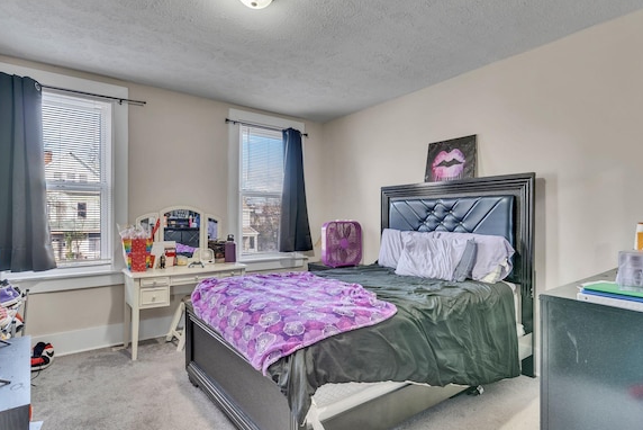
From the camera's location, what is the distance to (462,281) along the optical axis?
2600 mm

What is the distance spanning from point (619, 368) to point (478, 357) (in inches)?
40.7

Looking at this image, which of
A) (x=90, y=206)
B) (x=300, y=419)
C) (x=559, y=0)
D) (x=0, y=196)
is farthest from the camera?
(x=90, y=206)

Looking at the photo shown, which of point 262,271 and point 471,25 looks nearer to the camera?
point 471,25

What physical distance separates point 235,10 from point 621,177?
9.22ft

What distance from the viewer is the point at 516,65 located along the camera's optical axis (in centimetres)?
286

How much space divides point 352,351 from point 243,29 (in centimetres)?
227

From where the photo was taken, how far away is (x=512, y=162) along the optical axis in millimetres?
2897

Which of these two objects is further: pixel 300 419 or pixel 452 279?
pixel 452 279

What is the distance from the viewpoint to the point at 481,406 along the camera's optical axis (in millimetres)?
2196

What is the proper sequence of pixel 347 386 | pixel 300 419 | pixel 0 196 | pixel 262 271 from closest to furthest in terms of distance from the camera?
pixel 300 419, pixel 347 386, pixel 0 196, pixel 262 271

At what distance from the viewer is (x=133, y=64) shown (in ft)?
10.2

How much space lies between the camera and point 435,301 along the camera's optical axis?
208 cm

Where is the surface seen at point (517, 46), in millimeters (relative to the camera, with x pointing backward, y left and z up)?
(-2706, -1556, 1329)

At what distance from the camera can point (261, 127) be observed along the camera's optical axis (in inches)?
172

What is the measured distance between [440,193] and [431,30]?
1.44 m

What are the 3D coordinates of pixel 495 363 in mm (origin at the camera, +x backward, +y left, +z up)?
(-2170, -1118, -951)

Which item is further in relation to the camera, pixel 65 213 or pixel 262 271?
pixel 262 271

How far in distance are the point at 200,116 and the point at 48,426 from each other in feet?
9.87

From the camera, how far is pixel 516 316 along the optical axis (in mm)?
2647

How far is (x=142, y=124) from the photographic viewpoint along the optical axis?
11.8 ft

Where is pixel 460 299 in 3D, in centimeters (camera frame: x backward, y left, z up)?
(-216, -89, -54)

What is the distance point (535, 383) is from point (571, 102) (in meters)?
2.11
